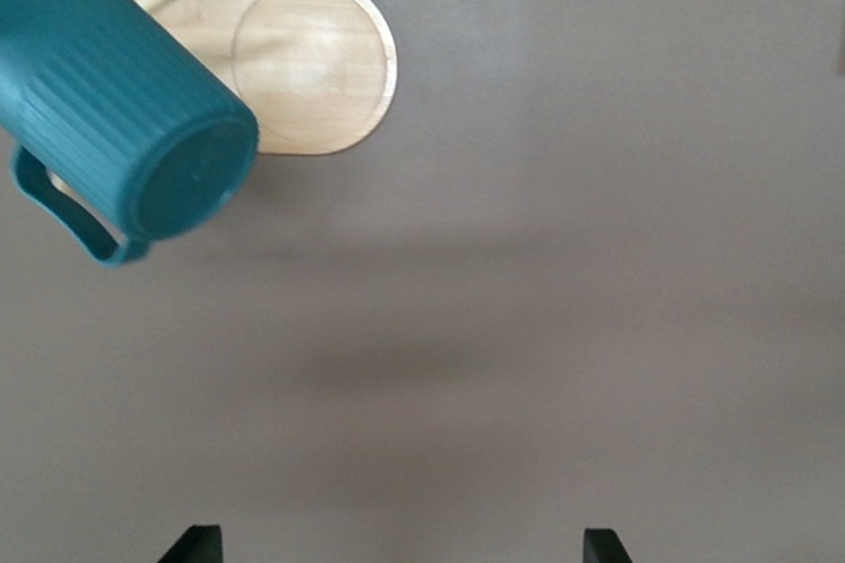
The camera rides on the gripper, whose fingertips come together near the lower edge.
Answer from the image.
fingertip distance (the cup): 19.6 cm
